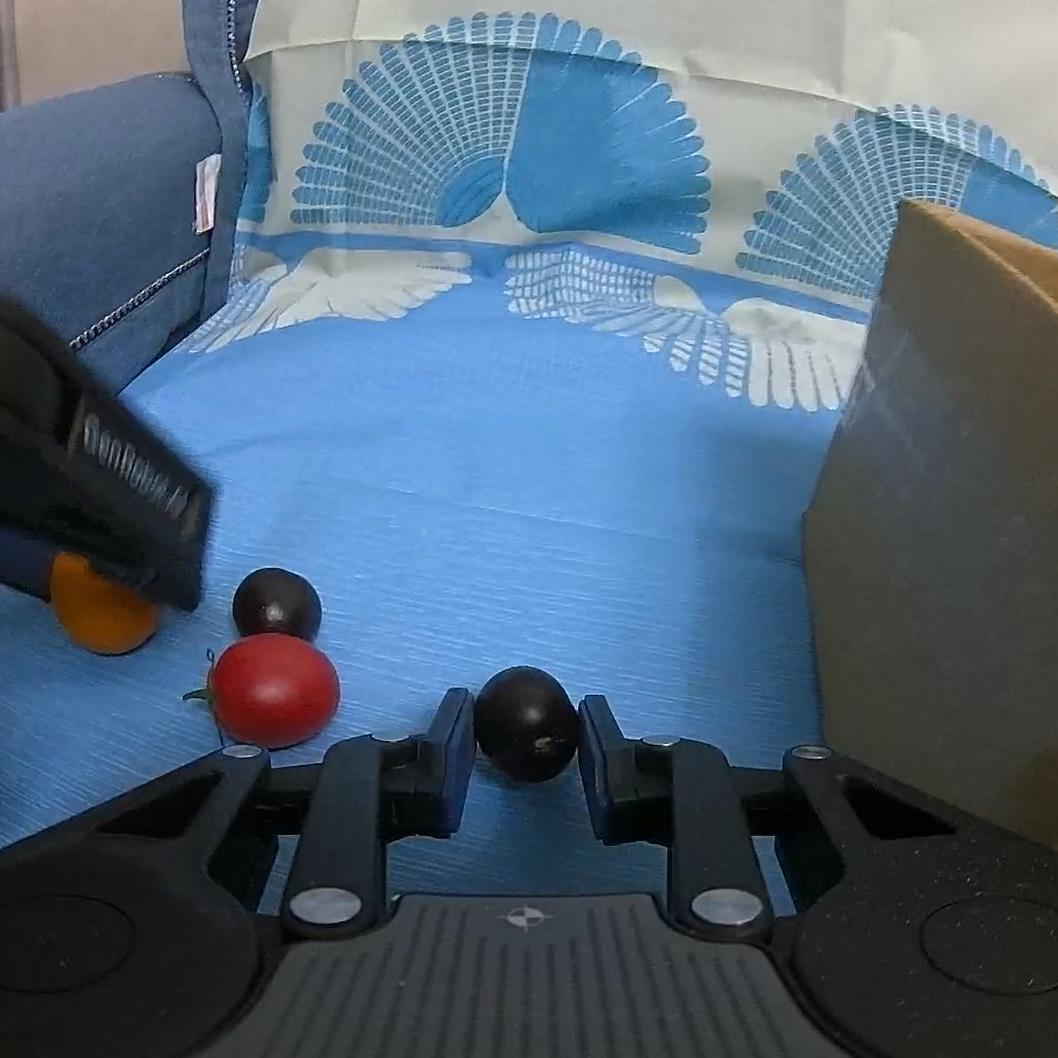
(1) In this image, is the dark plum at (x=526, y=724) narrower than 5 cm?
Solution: Yes
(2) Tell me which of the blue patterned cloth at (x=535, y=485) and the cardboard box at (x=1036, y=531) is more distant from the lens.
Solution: The blue patterned cloth lies farther out.
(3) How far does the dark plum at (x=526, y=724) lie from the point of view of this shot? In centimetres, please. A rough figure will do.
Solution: Estimated at 14 cm.
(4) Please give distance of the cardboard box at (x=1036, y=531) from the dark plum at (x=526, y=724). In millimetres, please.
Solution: It comes to 107 mm.
